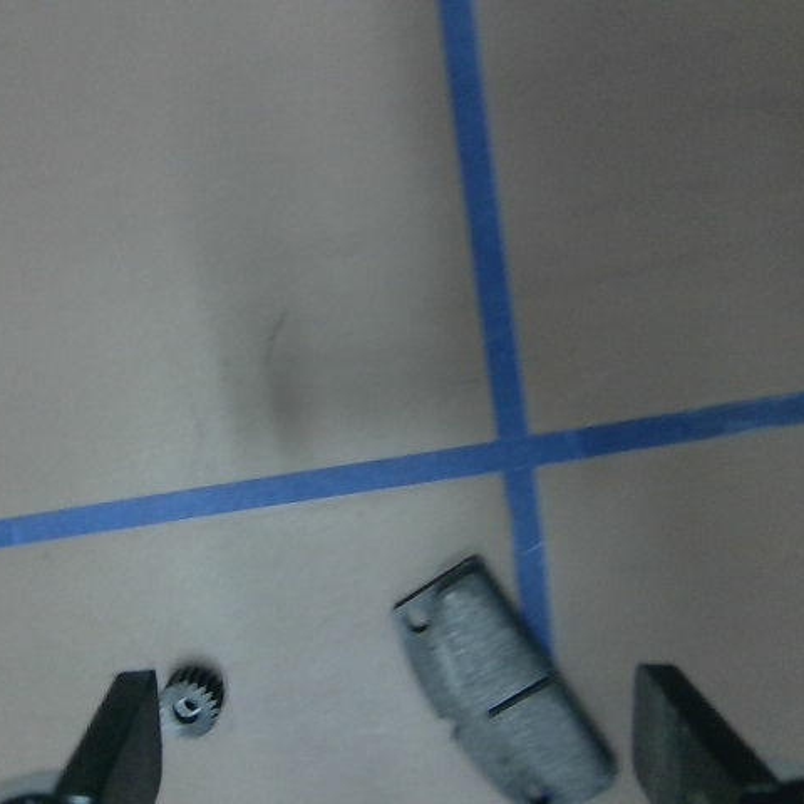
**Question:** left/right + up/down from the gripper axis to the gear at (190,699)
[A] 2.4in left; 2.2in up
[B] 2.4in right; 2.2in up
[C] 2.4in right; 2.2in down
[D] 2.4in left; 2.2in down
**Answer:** [D]

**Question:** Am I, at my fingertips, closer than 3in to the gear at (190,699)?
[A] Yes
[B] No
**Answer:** [B]

